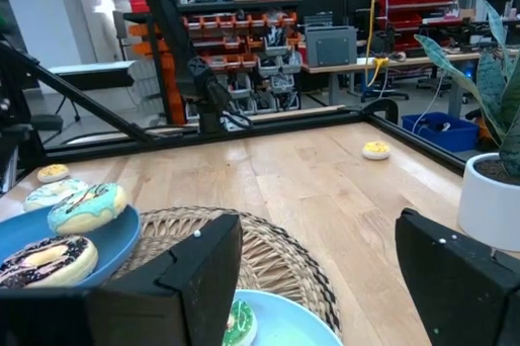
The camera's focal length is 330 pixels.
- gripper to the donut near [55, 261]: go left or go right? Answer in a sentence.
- The donut near [55, 261] lies to the gripper's left.
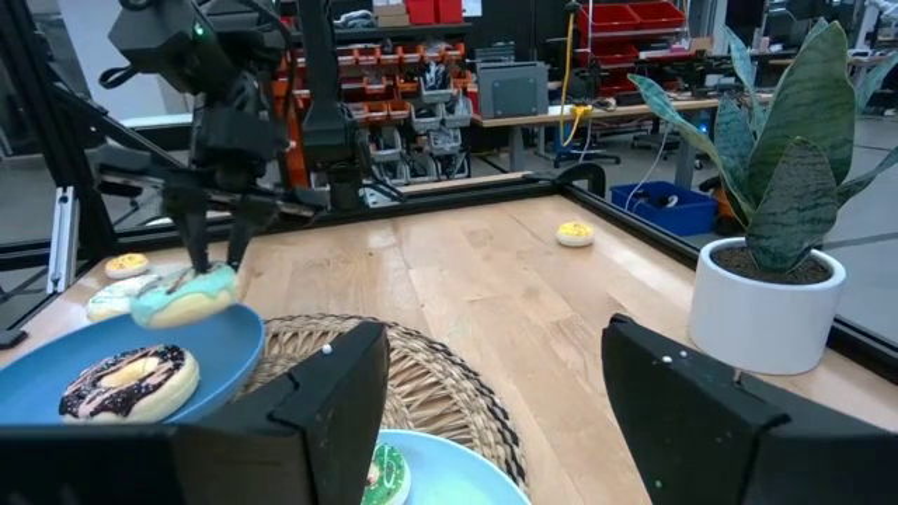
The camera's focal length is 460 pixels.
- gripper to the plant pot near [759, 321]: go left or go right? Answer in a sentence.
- The plant pot near [759, 321] lies to the gripper's right.
